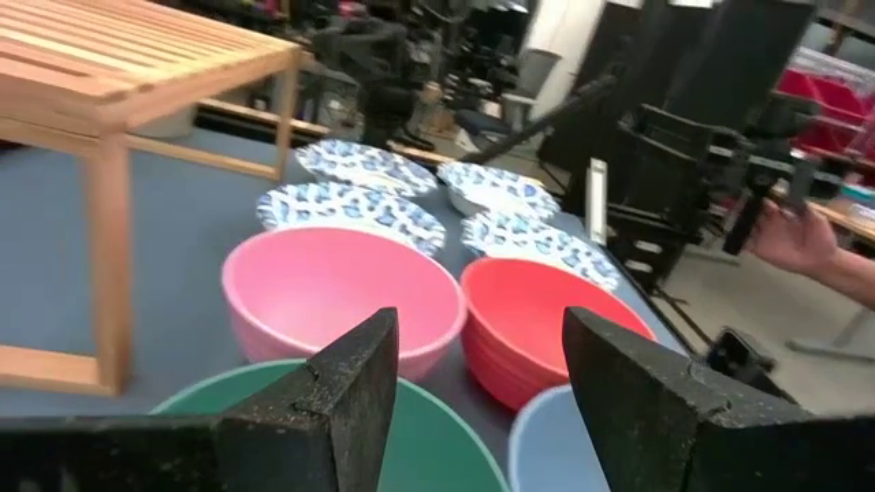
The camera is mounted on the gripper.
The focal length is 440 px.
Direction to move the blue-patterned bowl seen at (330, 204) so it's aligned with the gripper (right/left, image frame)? right
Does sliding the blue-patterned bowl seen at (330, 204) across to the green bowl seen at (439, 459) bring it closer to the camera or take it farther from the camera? closer
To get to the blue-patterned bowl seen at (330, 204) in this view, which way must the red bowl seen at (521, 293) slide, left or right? left
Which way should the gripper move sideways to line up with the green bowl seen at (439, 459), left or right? left
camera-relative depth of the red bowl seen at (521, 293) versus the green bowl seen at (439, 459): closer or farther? farther
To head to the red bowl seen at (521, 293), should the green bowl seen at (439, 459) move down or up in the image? up
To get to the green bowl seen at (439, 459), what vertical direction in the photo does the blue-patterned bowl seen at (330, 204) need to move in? down
